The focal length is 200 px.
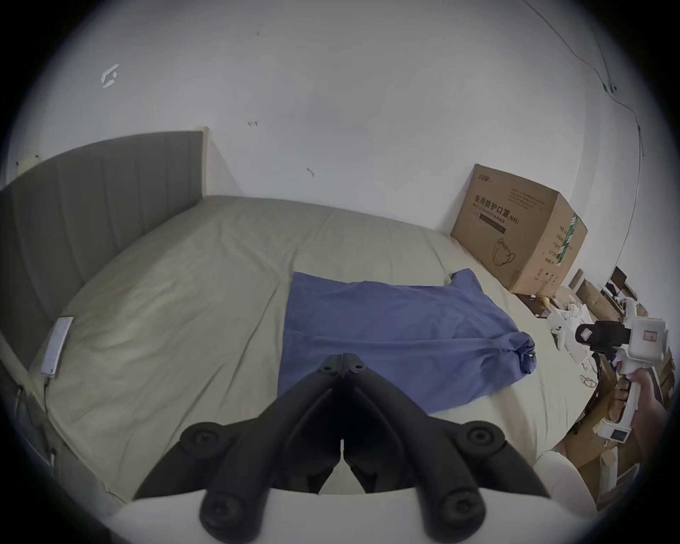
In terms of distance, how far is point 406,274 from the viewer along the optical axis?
0.586 meters

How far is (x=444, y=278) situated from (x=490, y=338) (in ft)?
0.855

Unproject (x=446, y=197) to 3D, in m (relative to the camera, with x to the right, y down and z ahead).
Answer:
(0.630, -0.450, 1.041)

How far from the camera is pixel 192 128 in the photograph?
0.688 meters

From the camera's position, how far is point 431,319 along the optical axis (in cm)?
43.2

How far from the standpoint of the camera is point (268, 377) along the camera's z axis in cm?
25.2

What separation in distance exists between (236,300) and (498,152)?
1.533 metres

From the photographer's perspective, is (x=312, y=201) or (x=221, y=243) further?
(x=312, y=201)

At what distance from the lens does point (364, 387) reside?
74 mm

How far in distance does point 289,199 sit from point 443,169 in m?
0.876

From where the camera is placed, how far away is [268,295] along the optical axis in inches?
15.45

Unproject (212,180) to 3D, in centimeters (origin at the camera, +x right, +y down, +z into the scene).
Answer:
(-69.9, -50.8, 88.6)

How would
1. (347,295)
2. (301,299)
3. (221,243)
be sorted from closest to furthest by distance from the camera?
(301,299) → (347,295) → (221,243)

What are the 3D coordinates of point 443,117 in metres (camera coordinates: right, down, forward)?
(0.550, -0.830, 0.772)

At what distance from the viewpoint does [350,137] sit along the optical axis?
845mm

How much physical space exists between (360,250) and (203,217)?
61.7cm

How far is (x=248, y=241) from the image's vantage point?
0.556 m

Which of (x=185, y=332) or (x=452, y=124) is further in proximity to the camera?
(x=452, y=124)

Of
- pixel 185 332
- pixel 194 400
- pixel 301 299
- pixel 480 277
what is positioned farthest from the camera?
pixel 480 277

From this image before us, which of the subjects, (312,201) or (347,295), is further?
(312,201)

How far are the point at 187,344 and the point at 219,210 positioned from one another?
2.180ft

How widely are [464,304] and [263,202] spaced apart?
94.5cm

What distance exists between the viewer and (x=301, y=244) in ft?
1.975
